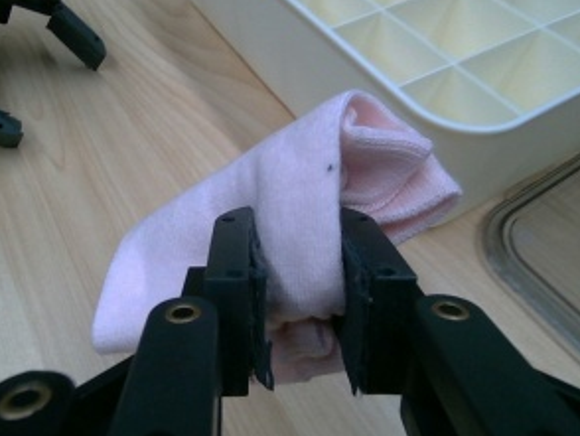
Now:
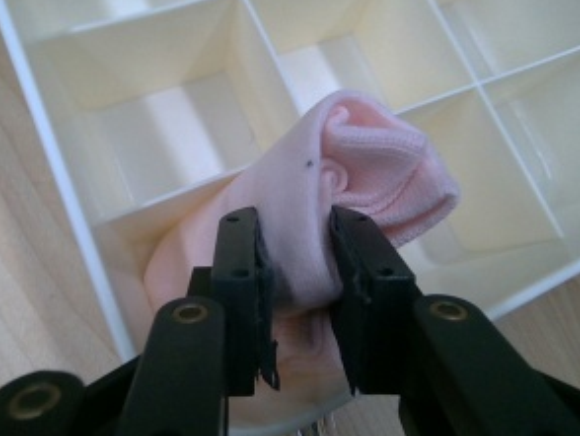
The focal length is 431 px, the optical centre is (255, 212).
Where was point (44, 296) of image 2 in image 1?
hidden
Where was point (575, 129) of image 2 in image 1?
out of view
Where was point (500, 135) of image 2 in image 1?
[567, 47]
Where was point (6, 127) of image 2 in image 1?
[242, 125]
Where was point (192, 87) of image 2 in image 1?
hidden
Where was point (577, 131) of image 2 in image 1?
out of view
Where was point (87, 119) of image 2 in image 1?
[290, 112]
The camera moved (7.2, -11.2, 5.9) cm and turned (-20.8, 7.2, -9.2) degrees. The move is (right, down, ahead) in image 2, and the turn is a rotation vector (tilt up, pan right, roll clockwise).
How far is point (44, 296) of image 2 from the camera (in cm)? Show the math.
In image 1: hidden, so can't triangulate
Depth by eye: about 15.2 cm
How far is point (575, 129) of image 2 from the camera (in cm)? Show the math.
In image 1: out of view, so can't triangulate
Depth by eye: about 17.9 cm
